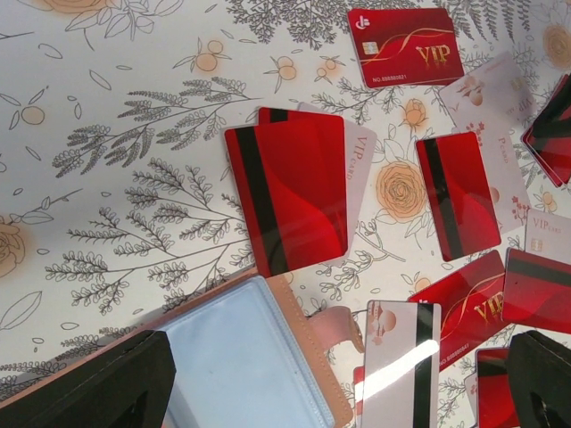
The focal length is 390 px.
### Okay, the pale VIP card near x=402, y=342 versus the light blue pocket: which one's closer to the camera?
The light blue pocket

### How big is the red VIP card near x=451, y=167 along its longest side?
Around 3.3 inches

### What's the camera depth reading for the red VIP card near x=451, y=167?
Around 10.8 inches

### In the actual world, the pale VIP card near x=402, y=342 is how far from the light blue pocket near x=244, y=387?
Around 4.0 inches

